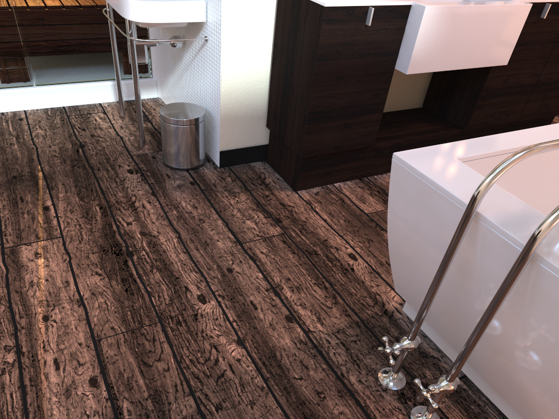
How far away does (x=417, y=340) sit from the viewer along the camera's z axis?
1371 millimetres

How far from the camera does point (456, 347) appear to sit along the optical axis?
58.4 inches

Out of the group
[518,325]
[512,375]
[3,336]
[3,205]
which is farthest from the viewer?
[3,205]

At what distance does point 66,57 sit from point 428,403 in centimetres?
263

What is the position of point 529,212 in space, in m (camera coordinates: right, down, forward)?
(0.56, 0.01, 1.09)

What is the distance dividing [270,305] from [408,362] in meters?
0.50

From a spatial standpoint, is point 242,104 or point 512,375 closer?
point 512,375

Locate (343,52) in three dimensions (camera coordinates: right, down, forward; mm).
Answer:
(258, -633, 1990)

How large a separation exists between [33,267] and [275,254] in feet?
2.97

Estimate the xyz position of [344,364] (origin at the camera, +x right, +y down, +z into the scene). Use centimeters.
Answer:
(21, 50, 154)

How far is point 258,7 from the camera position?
6.95ft

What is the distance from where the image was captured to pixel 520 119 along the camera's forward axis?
2836 millimetres

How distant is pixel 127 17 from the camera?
2115 mm

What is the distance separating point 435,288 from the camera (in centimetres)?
121

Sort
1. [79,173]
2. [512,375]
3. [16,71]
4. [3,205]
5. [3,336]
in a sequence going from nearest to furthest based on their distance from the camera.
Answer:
1. [512,375]
2. [3,336]
3. [3,205]
4. [79,173]
5. [16,71]

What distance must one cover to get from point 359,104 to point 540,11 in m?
1.03

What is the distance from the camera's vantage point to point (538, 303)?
102cm

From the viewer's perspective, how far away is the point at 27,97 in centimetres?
285

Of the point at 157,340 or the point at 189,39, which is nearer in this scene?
the point at 157,340

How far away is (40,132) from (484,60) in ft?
7.51

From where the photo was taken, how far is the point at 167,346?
60.5 inches

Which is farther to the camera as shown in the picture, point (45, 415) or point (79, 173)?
point (79, 173)

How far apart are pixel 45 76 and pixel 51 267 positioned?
1540mm
